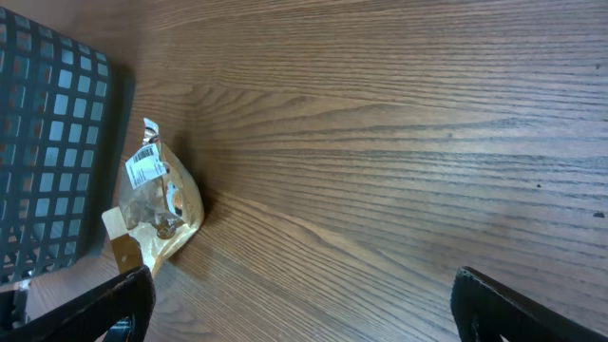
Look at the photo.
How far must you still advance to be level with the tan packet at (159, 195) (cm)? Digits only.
23.0
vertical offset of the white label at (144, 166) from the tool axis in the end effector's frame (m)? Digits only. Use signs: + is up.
-0.070
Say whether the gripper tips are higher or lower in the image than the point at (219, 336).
higher
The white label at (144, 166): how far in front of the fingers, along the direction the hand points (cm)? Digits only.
24.5
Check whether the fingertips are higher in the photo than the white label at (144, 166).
no
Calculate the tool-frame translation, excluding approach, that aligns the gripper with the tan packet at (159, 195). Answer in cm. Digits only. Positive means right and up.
[-16.2, -9.9]
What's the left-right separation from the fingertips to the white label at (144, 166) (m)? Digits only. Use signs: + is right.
-0.179
